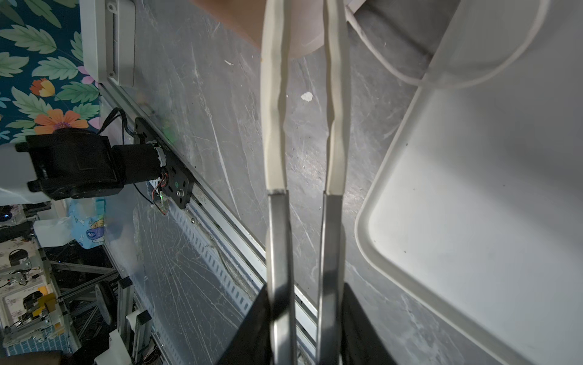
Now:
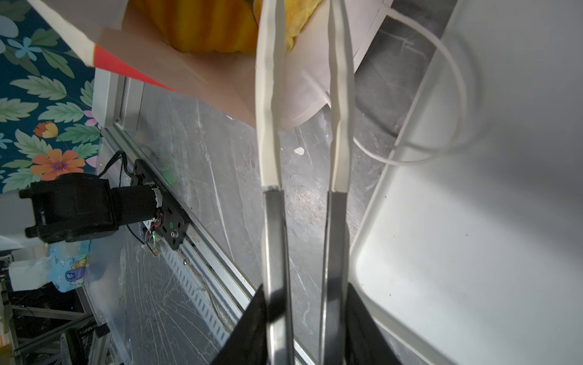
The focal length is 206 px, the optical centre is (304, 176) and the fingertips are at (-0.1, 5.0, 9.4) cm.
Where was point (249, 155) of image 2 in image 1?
[251, 105]
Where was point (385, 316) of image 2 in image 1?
[398, 273]
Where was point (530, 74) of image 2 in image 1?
out of view
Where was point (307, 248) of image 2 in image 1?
[315, 205]
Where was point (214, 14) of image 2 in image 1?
out of view
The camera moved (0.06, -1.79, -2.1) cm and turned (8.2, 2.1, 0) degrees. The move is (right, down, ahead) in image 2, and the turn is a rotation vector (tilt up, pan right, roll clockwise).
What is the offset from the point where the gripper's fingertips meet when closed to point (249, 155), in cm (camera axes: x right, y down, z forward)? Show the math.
Same point in image 1: (251, 105)
Lens distortion: small, but non-square pixels can throw off triangulation
Estimated depth ≈ 27.8 cm
Right of the camera ≈ -7.5 cm
Down from the camera ≈ -2.7 cm
Offset = (right, down, depth) - fingertips = (-7.5, -2.7, 27.8) - (-0.1, 5.0, 9.4) = (-7.4, -7.7, 18.4) cm
Would closing now pinch that exact spot? no
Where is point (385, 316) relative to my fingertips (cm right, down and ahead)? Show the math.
Same point in image 1: (398, 273)
Lens distortion: small
Without the rotation = (398, 273) rotated by (-8.2, -2.1, 0) degrees = (396, 310)
Parallax in x = 396 - 385 = 11 px
Pixels from centre = 396 - 304 = 92 px
Depth = (focal length · move right - pixels from centre · move ahead) / parallax = (206 · 0.06 - 92 · (-2.1)) / 11 = (12.36 - (-193.2)) / 11 = 205.56 / 11 = 18.7 cm
Right of the camera ≈ 7.2 cm
Down from the camera ≈ 12.0 cm
Offset = (right, down, depth) - fingertips = (7.2, 12.0, 18.7) - (-0.1, 5.0, 9.4) = (7.3, 7.0, 9.3) cm
Would closing now pinch that exact spot? no
